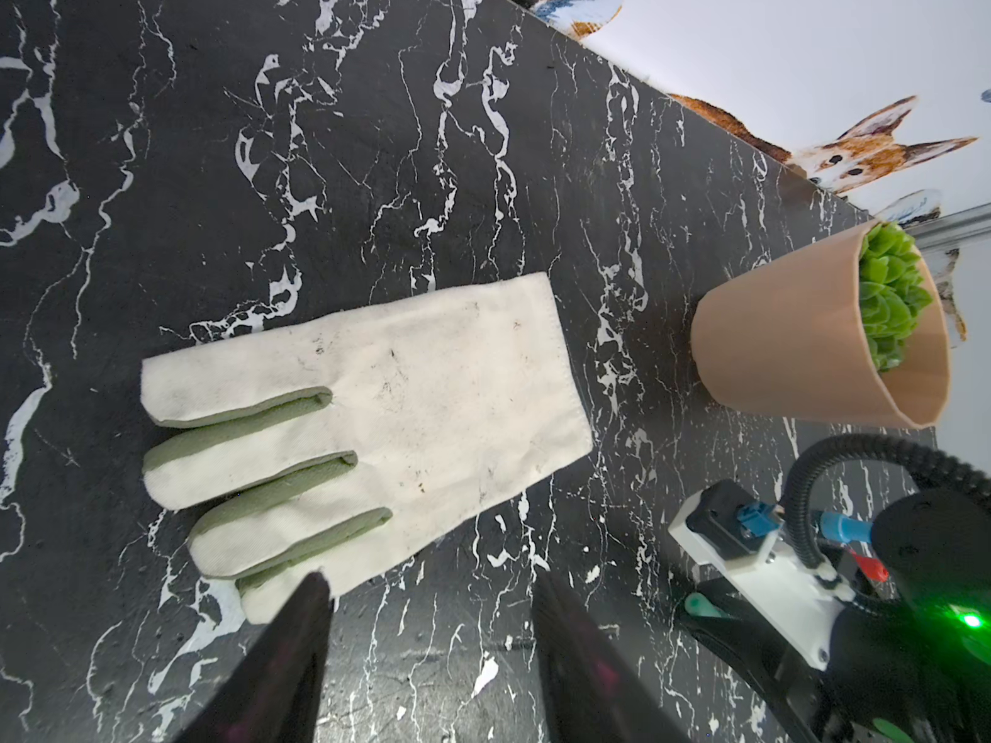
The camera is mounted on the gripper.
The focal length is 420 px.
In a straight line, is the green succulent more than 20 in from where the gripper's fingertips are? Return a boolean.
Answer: false
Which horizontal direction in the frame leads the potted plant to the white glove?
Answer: left
